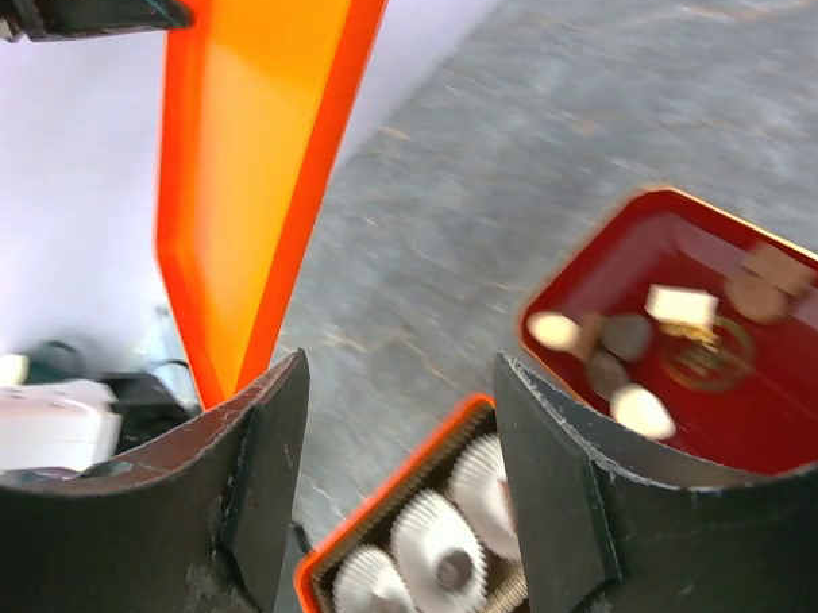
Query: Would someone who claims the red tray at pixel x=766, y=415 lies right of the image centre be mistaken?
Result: no
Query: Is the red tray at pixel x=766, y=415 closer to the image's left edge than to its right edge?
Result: no
